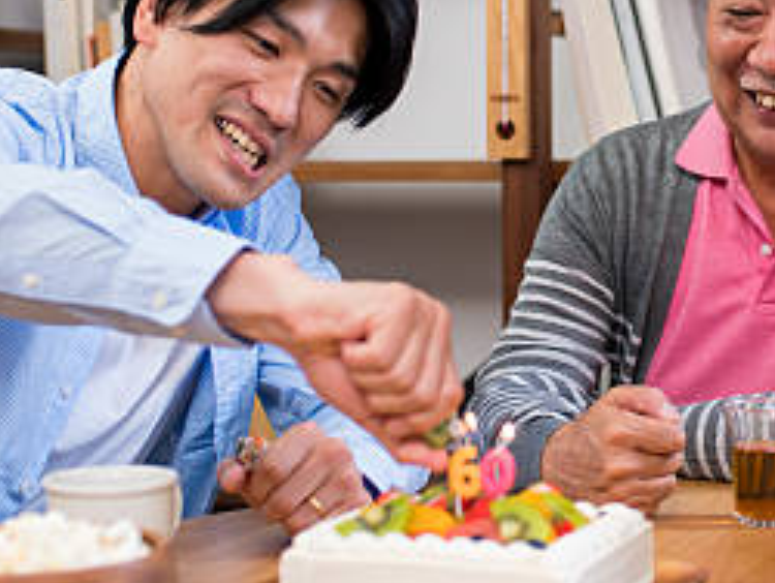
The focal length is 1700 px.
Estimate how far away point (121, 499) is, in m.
1.370
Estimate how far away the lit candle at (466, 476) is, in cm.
129.4
